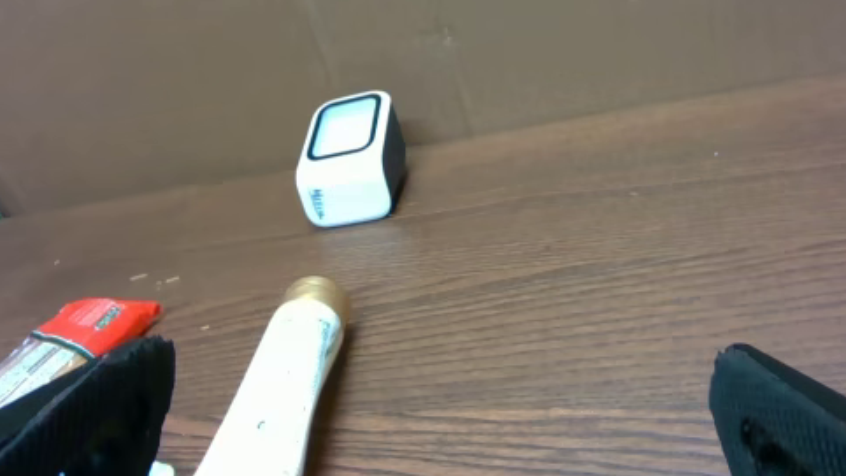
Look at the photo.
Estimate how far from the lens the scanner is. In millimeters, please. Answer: 538 millimeters
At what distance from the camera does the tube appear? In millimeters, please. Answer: 324 millimeters
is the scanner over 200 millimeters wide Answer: no
